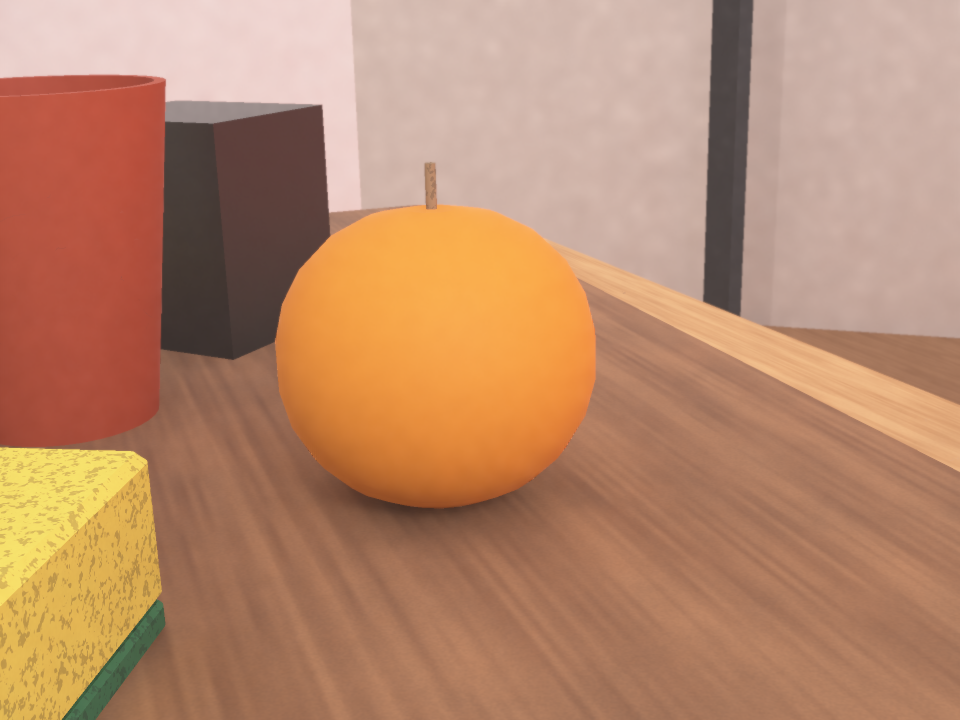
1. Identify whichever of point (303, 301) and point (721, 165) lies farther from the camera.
point (721, 165)
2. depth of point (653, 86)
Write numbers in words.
two hundred eighty-two centimetres
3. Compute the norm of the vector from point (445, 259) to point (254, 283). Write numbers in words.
seventeen centimetres
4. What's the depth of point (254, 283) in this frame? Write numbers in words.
forty centimetres
